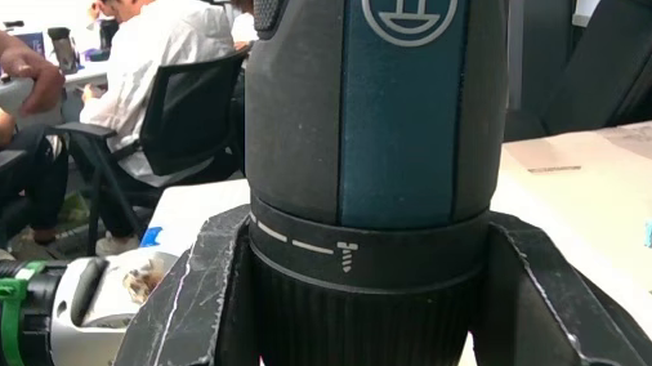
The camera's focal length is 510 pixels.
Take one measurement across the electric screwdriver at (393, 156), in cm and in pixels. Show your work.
Physical size ≈ 3.7 cm
Opposite edges: (246, 151), (497, 161)
Size in the image = √((497 − 246)² + (161 − 151)²) = 251 px
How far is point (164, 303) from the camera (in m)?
0.066
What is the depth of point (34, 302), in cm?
23.3
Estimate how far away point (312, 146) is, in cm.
6.8
